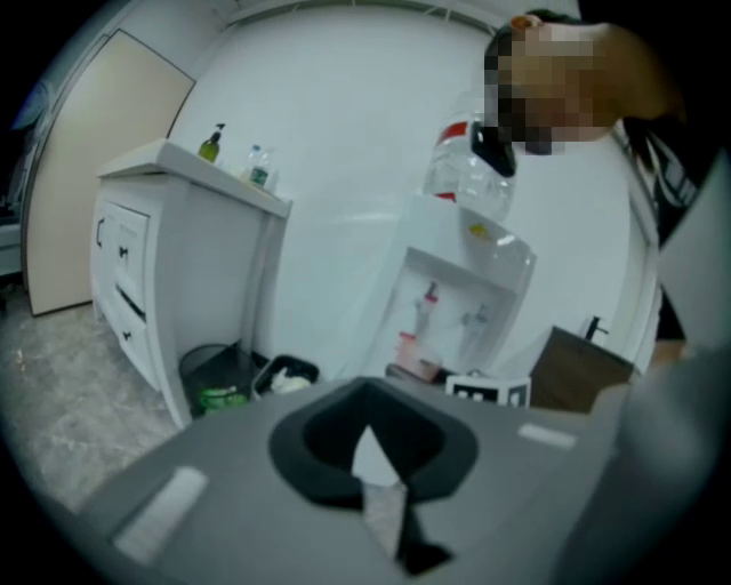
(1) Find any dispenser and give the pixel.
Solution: column 457, row 303
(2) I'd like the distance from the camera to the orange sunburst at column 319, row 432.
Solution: No orange sunburst visible
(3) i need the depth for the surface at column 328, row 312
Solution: 0.704 m
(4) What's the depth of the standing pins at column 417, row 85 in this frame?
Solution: No standing pins in view
